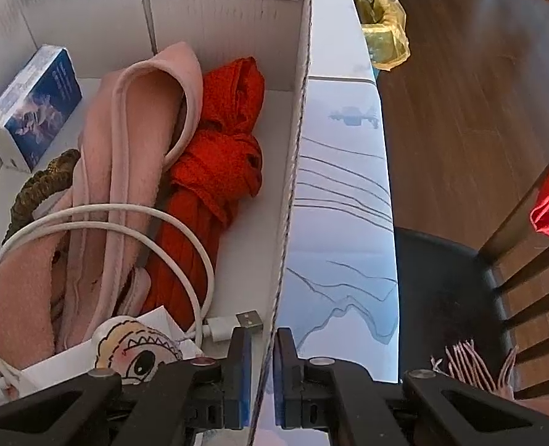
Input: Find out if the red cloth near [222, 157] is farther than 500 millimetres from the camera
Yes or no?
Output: no
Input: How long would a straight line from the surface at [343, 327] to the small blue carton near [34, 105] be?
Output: 226 millimetres
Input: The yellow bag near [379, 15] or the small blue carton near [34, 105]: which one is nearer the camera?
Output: the small blue carton
